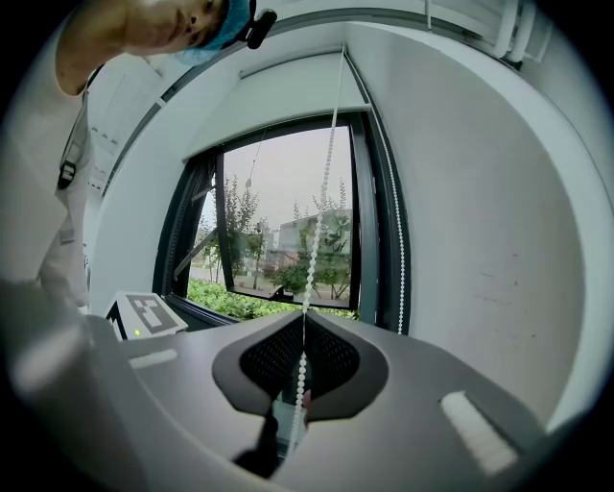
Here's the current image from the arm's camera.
Between the surface at (349, 159) and the surface at (224, 146), the nearer to the camera turns out to be the surface at (349, 159).
The surface at (384, 146) sits 27.0 cm from the camera.
Between the surface at (248, 192) and the surface at (322, 122), the object deeper in the scene is the surface at (248, 192).
The surface at (177, 267) and the surface at (322, 122) sit about 81.6 cm from each other.
The surface at (177, 267) lies at roughly 47.1 cm from the camera.
The distance between the lens and the surface at (303, 218) is 56.7 cm.
The surface at (349, 159) and the surface at (303, 218) are 28.3 cm apart.
